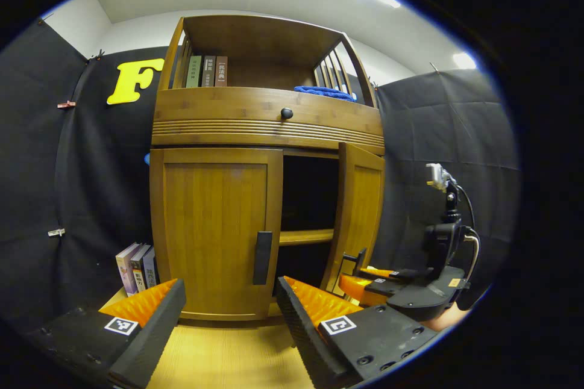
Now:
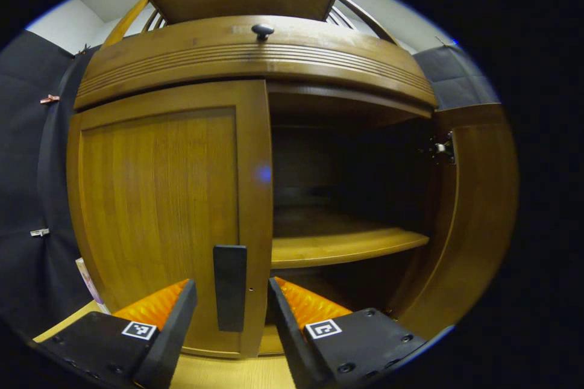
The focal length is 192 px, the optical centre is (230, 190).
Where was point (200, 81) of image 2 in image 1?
[249, 145]
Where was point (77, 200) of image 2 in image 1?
[160, 209]
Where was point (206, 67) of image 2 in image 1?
[253, 137]
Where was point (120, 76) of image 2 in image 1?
[193, 129]
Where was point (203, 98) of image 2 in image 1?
[251, 158]
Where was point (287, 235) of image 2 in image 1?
[284, 230]
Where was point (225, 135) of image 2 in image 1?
[262, 179]
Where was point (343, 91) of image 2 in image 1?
[323, 154]
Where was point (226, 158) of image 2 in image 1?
[262, 191]
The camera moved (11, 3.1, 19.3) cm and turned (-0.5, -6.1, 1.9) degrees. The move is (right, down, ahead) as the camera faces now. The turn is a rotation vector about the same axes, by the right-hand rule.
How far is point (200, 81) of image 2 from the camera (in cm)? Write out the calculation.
In image 1: (249, 145)
Lens distortion: too large to triangulate
Depth by eye ~ 18.5 cm
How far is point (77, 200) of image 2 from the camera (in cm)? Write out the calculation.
In image 1: (160, 209)
Lens distortion: too large to triangulate
Depth by eye ~ 20.6 cm
